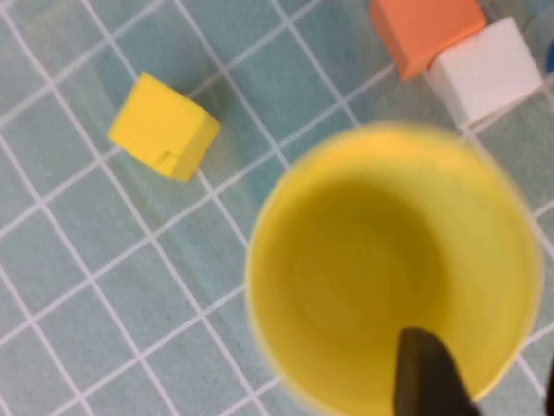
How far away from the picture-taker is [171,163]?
267mm

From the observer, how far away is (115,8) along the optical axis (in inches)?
12.18

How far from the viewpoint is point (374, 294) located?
0.902ft

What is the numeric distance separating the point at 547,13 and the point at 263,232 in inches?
7.35

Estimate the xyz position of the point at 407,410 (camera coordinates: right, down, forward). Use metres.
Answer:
(0.018, 0.028, 0.083)

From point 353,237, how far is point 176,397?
0.125 meters

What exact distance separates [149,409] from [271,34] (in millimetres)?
203

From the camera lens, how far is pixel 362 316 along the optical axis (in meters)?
0.275

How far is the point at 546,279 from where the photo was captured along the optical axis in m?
0.286

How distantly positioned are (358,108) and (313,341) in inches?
4.60

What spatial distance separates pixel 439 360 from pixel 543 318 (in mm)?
217

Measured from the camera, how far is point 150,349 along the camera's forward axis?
30.5 cm

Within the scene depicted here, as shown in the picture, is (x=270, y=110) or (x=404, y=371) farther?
(x=270, y=110)

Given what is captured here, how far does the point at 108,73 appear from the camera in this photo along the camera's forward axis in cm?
30.9

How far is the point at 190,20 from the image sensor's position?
1.002 ft

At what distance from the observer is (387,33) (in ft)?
0.889

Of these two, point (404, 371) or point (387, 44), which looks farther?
point (387, 44)

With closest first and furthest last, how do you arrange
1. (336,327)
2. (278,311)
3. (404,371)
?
(404,371) < (278,311) < (336,327)

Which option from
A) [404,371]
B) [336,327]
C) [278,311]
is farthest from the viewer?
[336,327]

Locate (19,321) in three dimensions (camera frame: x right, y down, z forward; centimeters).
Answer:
(-13.8, 6.1, 31.4)

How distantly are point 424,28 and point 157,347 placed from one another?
0.202 metres

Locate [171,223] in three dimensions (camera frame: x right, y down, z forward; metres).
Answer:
(-0.055, 0.008, 0.304)
